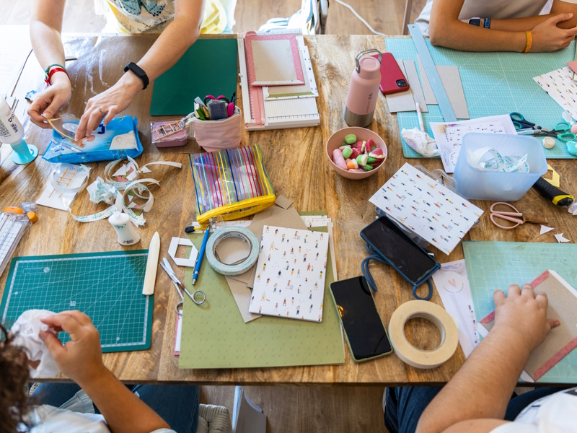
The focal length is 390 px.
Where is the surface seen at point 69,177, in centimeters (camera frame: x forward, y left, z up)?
(119, 67, 12)

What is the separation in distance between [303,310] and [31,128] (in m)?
1.10

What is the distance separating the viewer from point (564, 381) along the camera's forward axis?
90 centimetres

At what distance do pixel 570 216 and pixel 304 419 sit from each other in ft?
4.02

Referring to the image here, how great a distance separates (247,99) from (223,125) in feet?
0.79

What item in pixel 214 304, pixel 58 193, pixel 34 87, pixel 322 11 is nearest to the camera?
pixel 214 304

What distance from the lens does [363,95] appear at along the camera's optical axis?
1191 mm

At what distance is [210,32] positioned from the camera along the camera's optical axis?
5.97ft

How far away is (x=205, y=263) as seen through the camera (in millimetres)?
1048

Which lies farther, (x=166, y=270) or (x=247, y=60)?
(x=247, y=60)

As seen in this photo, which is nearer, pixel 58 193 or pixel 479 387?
pixel 479 387

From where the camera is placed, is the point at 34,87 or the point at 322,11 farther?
the point at 322,11

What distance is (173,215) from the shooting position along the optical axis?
44.5 inches

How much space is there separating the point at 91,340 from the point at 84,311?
177 mm

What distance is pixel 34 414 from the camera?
2.87 ft

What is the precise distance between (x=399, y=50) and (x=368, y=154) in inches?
22.3

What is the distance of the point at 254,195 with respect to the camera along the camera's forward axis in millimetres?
1120

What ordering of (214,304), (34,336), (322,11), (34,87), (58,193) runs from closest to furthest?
(34,336) < (214,304) < (58,193) < (34,87) < (322,11)

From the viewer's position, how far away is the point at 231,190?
1132 mm

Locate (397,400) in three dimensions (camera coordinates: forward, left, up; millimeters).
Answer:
(1194, -332, -560)

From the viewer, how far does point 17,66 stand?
1437 mm

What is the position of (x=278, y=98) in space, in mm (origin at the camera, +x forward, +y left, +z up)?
(1340, 33, 403)

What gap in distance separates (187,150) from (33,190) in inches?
18.5
